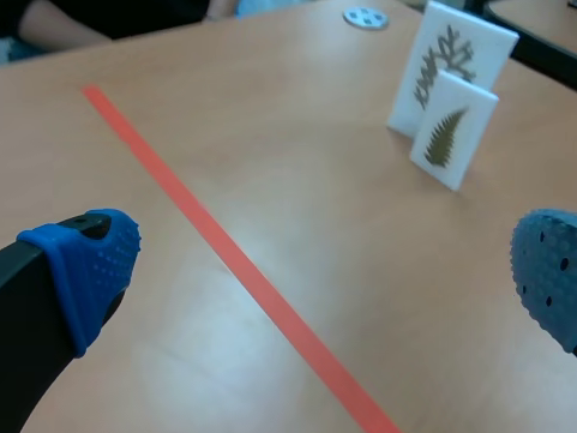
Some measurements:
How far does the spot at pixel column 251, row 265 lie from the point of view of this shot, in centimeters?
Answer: around 39.3 cm
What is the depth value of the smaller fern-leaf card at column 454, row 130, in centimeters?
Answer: around 46.5 cm
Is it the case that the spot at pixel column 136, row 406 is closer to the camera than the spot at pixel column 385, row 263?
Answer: yes
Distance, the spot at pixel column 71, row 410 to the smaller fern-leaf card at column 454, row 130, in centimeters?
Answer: around 40.3 cm
